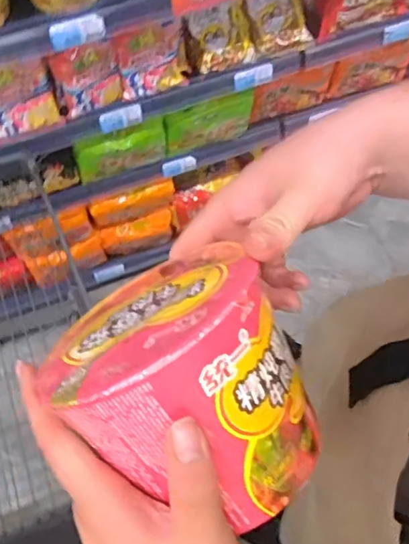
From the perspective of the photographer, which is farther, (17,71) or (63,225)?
(63,225)

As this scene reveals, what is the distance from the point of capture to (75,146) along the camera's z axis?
0.983m

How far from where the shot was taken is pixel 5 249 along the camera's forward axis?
1184 millimetres

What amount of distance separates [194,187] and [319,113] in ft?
1.155

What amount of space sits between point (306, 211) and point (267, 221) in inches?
1.04

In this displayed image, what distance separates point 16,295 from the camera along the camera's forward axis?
1314 millimetres

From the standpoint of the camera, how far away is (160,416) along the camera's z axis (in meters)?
0.240

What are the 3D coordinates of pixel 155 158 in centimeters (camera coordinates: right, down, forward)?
(-10.9, -24.8, 112.9)

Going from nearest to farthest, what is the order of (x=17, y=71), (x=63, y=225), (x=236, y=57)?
(x=17, y=71), (x=236, y=57), (x=63, y=225)

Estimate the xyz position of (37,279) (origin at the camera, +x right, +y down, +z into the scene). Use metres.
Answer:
(-0.413, 0.014, 1.290)

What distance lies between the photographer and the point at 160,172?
1162 mm

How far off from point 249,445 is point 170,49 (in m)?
0.807

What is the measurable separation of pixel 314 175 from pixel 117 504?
0.197m

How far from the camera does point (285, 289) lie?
348mm

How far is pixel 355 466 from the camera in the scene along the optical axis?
406 millimetres

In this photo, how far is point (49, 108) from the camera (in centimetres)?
89.6

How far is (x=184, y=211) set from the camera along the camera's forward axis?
1.389 meters

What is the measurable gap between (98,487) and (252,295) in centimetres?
11.9

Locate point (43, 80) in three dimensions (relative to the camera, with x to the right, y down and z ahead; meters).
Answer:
(-0.273, -0.325, 0.855)

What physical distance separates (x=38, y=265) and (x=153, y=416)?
3.625 ft

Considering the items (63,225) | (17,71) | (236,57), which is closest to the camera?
(17,71)

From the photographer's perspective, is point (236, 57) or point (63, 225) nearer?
point (236, 57)
